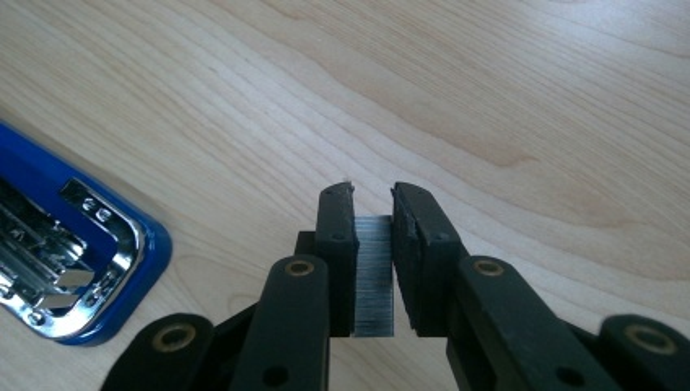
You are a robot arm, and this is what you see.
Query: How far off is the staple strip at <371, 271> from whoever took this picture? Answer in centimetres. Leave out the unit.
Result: 9.6
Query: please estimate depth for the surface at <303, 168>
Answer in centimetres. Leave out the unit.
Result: 16.3
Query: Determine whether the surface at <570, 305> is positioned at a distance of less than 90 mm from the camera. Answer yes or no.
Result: No
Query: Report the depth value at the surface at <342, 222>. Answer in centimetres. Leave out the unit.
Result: 8.2
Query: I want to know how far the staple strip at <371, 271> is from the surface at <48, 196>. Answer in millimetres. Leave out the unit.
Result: 142
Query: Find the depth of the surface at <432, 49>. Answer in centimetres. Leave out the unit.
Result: 17.7
